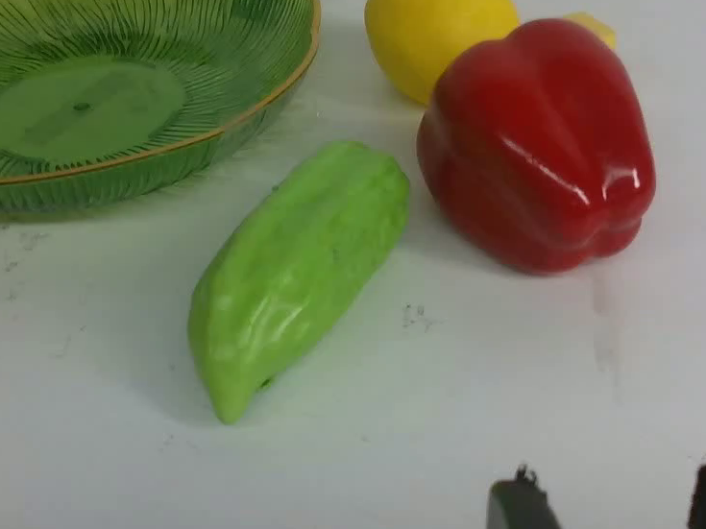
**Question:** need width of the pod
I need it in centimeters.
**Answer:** 4.5 cm

